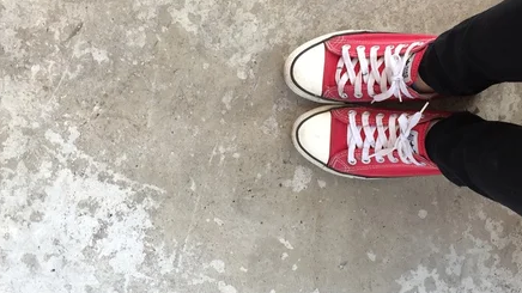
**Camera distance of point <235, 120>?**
About 4.0ft.

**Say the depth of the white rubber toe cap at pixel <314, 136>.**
About 4.0ft.

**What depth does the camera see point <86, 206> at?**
About 3.9ft.

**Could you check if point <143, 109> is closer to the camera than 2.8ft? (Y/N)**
N.

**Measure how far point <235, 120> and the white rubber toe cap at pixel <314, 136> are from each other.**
About 0.4ft.

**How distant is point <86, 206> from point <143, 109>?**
About 0.5ft.

